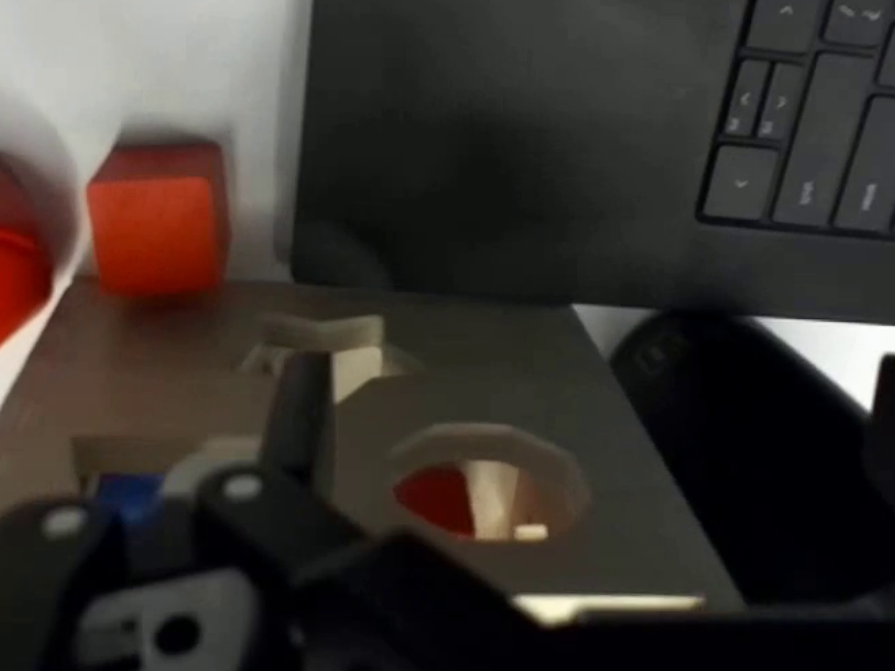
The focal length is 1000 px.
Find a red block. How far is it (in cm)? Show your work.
Location: (159, 188)
Edge pixels: (153, 147), (164, 295)
Apparent span = √((164 − 153)² + (295 − 147)²) = 148 px
Actual span ≈ 3.7 cm
Distance from the camera = focal length × actual span ÷ apparent span = 1000 × 3.7 ÷ 148 = 25.0 cm
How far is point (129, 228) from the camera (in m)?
0.233
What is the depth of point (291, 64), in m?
0.251
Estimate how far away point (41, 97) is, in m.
0.249
